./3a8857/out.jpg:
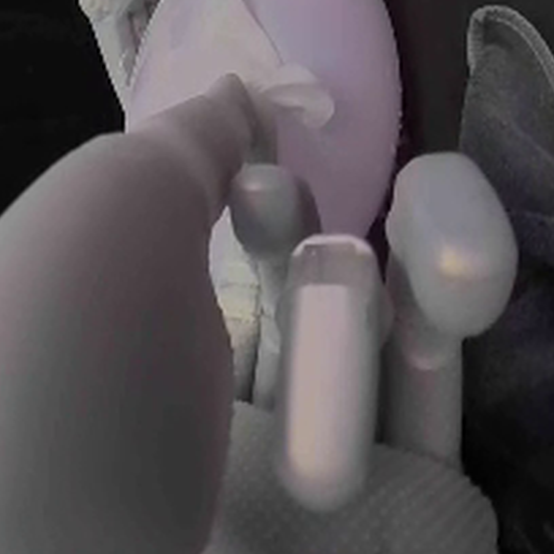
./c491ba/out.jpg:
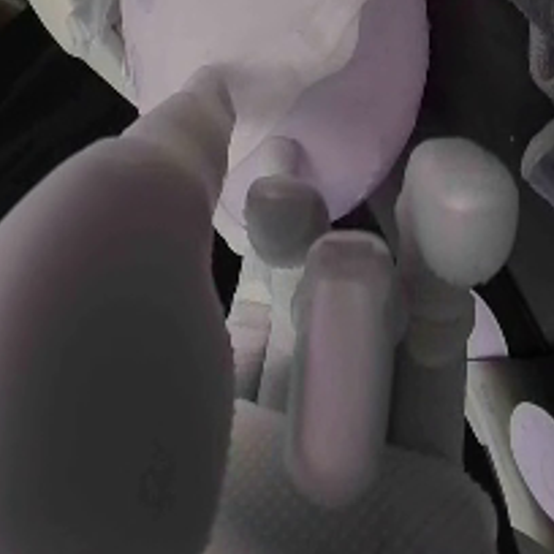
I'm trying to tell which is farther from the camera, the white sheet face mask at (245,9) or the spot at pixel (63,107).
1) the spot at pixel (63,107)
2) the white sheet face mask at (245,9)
1

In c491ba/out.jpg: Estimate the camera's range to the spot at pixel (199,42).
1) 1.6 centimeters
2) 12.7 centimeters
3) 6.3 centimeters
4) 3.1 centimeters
2

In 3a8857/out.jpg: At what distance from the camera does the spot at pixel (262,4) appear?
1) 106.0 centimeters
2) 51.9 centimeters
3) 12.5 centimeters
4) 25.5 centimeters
3

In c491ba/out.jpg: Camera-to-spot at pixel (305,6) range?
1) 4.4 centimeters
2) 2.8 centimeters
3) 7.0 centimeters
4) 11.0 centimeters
4

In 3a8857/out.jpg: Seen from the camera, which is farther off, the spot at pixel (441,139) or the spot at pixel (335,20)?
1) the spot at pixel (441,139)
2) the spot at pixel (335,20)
1

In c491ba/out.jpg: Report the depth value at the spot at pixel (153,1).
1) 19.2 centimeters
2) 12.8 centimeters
2

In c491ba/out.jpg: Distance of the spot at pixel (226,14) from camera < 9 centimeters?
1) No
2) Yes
1

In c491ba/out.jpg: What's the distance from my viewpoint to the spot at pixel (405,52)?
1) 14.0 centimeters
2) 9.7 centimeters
1

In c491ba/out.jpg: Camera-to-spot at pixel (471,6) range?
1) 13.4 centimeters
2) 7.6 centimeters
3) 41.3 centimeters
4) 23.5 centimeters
1

